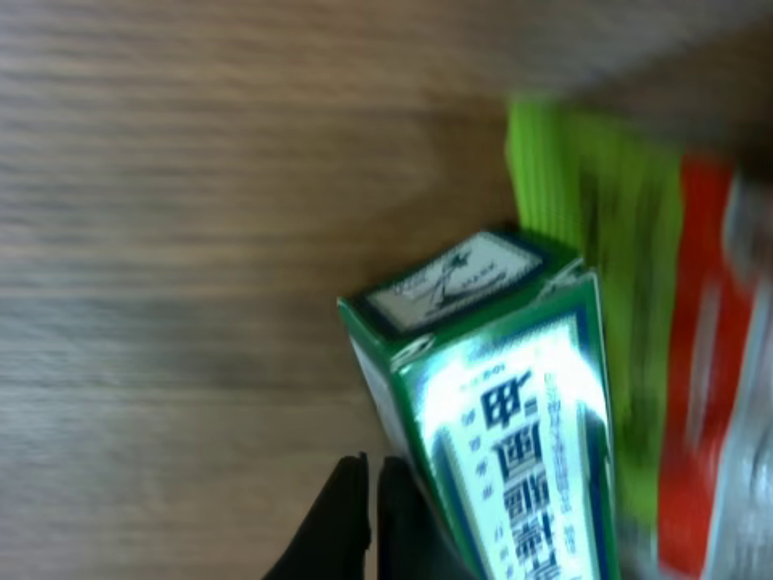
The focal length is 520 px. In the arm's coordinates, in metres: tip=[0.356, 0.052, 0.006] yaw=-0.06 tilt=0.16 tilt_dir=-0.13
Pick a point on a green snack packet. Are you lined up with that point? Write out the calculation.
Green snack packet: at (475, 332)
Going straight down, the gripper lands at: (358, 420)
Offset right in the picture ≈ 0.013 m
Offset up in the picture ≈ 0.035 m
Picture right, in the arm's axes = (cos(yaw), sin(yaw)) = (cos(-0.06), sin(-0.06)) = (0.998, -0.060)
Picture up, in the arm's axes = (-sin(yaw), cos(yaw)) = (0.060, 0.998)
Move = offset right × picture right + offset up × picture up = 0.013 × (0.998, -0.060) + 0.035 × (0.060, 0.998) = (0.015, 0.034) m
Target = tip + move = (0.356, 0.052) + (0.015, 0.034) = (0.371, 0.086) m
Distance to move = √(0.015² + 0.034²) = 0.037 m
Lined up (within 0.02 m)? 0.037 ≥ 0.02, so no
